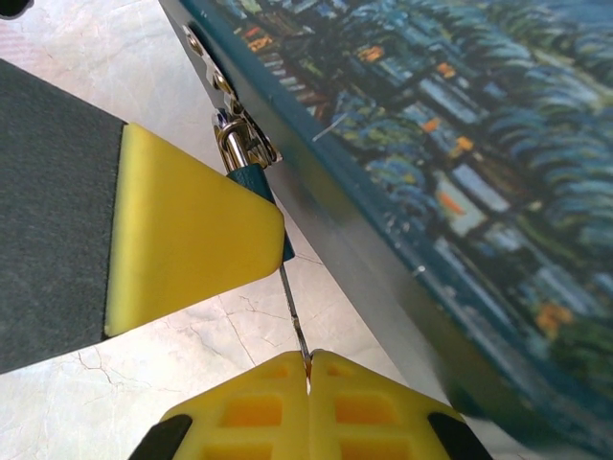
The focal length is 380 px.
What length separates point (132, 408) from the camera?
178mm

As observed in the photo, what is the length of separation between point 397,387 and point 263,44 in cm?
7.1

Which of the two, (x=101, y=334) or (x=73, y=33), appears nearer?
(x=101, y=334)

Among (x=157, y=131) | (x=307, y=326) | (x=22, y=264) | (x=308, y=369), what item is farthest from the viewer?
(x=157, y=131)

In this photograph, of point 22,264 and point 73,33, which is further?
point 73,33

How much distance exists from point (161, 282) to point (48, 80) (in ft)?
1.227

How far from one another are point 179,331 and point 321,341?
2.92 inches

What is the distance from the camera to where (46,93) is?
0.187 ft

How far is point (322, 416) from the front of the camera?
0.063m

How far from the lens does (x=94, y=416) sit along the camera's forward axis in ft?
0.613

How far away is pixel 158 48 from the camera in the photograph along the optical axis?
0.274 meters

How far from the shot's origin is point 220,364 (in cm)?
16.5

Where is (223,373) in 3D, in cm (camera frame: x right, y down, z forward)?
(-3.4, 6.2, 16.3)

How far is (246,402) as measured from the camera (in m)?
0.071

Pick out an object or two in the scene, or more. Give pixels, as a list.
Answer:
- key (292, 305)

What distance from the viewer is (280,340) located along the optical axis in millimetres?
156

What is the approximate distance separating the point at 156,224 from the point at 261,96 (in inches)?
1.17

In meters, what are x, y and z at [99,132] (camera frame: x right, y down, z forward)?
(-0.032, -0.016, 0.059)
